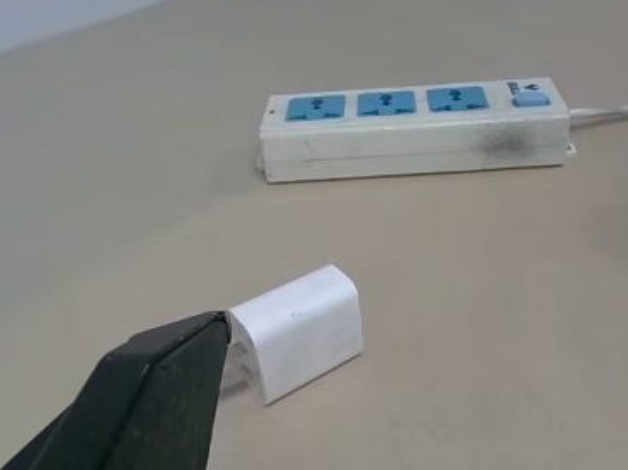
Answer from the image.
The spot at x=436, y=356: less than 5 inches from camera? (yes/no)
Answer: No
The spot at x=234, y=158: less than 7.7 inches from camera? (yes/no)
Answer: No
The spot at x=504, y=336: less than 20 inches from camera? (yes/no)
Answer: Yes
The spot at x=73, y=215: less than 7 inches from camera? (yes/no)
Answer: No
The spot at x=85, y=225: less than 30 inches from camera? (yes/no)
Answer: Yes
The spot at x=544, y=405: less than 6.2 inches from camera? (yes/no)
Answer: No
